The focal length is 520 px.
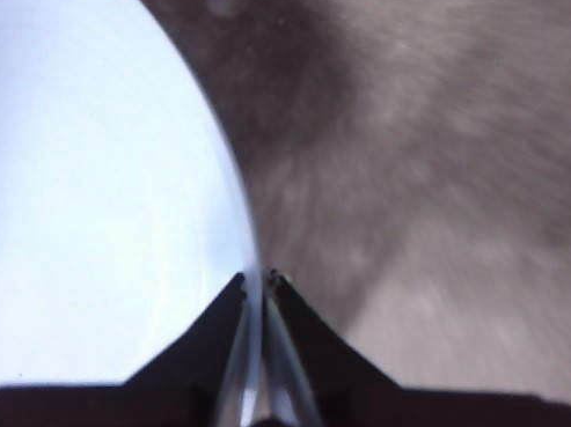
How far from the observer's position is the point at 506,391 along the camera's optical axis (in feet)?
0.557

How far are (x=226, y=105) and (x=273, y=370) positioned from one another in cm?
9.3

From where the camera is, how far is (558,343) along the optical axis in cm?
16.3

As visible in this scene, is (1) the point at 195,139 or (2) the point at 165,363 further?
(1) the point at 195,139

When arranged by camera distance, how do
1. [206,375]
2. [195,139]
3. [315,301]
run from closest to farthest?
[206,375] → [195,139] → [315,301]

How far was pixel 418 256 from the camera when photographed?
0.166 metres

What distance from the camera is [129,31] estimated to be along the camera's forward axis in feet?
0.507

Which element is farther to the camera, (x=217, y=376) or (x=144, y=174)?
(x=144, y=174)

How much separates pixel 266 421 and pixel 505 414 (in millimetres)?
29

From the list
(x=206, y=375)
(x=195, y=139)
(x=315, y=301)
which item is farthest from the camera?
(x=315, y=301)

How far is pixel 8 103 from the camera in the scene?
16.8cm

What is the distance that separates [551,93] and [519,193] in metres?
0.029

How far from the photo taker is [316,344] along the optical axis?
9.6 centimetres

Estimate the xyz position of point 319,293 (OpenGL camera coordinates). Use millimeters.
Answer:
(11, -27, -177)

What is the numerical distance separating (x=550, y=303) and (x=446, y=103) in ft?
0.220

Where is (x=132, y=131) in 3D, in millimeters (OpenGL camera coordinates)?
(-48, 26, -160)

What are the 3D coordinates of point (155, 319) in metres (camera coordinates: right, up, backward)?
(-0.042, -0.034, -0.169)

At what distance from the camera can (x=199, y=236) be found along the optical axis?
161mm

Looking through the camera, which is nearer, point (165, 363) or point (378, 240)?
point (165, 363)

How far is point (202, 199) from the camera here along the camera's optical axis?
0.520ft

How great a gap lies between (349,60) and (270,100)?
2.7 centimetres

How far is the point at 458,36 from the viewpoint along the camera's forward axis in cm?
14.9

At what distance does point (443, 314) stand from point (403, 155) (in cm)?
5.2
